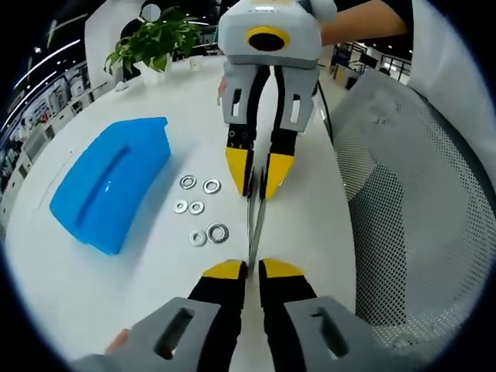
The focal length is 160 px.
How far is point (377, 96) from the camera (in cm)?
18.7
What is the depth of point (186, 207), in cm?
15.1
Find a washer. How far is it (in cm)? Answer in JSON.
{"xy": [218, 226], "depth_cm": 14.1}
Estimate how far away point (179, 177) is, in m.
0.177
